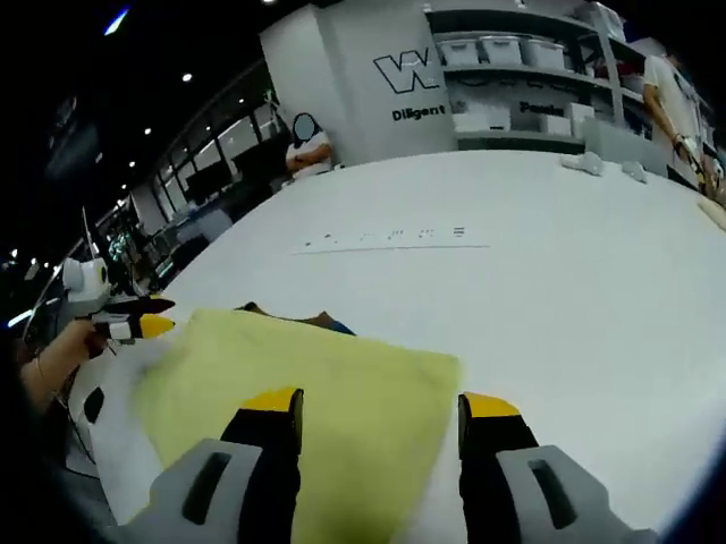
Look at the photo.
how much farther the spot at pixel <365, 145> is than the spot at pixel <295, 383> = 2.08m.
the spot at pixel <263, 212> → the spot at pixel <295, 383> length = 0.65m.
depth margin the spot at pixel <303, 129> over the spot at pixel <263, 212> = 1.10m.
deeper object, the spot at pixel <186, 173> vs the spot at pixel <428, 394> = The spot at pixel <186, 173>.
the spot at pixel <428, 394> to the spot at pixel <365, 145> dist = 2.62m.
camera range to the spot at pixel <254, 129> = 2.76m.
